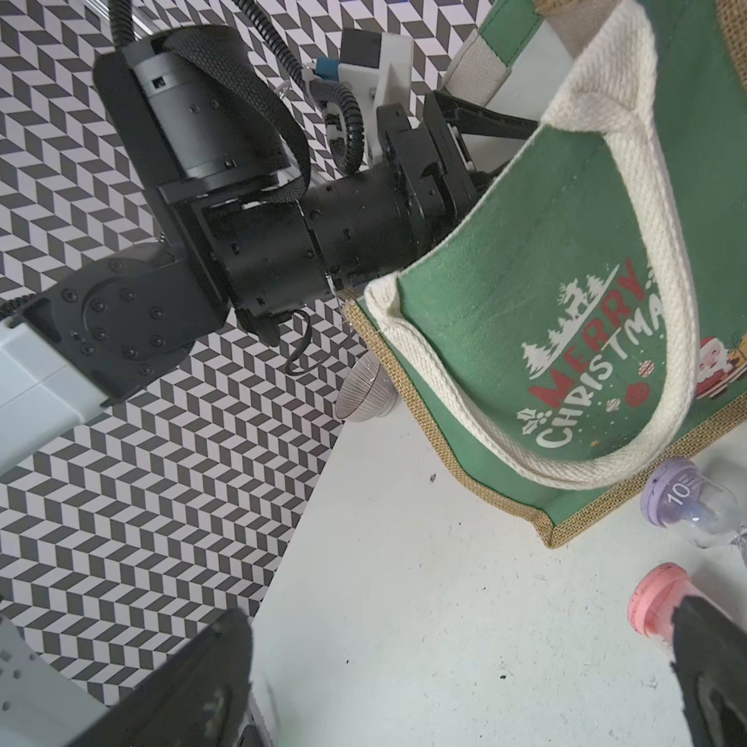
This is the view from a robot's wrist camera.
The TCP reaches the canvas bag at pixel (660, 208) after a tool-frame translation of 7.9 centimetres to the right, 7.4 centimetres up and 10.3 centimetres forward.
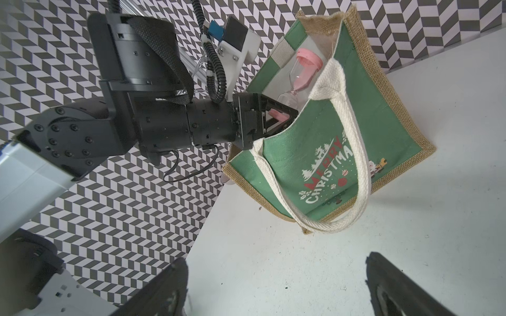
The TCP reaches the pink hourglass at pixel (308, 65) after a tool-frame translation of 7.2 centimetres to the right, 9.5 centimetres up and 28.6 centimetres forward.
